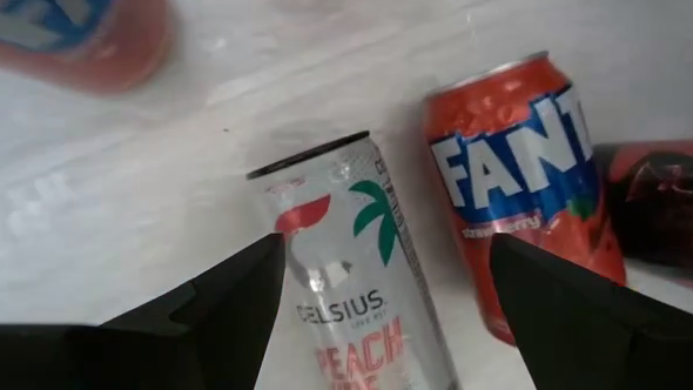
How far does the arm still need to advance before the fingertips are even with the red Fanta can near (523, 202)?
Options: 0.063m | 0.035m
0.035m

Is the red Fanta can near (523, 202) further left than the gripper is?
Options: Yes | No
No

